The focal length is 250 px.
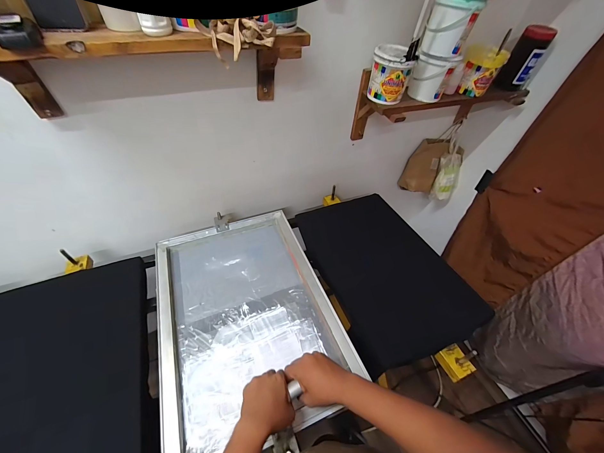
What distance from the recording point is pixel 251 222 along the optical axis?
959 mm

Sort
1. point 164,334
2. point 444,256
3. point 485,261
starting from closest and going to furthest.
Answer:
1. point 164,334
2. point 485,261
3. point 444,256

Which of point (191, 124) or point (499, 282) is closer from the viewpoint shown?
point (191, 124)

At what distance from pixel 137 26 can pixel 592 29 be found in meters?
1.185

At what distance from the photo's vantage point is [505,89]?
0.933 meters

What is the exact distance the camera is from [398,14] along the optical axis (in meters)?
0.739

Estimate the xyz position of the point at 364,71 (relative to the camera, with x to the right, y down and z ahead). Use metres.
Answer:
(0.209, -0.518, 0.848)

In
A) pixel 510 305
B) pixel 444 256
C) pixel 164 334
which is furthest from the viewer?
pixel 444 256

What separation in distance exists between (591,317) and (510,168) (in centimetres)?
58.3

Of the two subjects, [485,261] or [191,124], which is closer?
[191,124]

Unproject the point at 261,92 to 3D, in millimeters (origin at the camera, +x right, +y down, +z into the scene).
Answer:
(-126, -412, 781)

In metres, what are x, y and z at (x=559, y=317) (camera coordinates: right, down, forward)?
(0.891, 0.317, 0.880)

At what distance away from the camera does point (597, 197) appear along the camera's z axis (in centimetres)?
78.7

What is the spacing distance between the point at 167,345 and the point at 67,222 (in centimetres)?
64.6

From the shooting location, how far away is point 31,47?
41.1cm

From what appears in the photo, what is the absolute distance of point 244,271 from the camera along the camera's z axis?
0.844 meters

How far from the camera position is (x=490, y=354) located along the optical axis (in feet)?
3.824

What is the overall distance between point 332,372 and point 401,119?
0.718 meters

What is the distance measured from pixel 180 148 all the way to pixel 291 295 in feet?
2.307

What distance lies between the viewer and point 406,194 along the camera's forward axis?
1486 millimetres

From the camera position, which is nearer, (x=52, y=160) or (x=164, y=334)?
(x=164, y=334)

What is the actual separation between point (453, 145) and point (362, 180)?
474 mm

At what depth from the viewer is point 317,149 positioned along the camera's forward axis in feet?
3.551
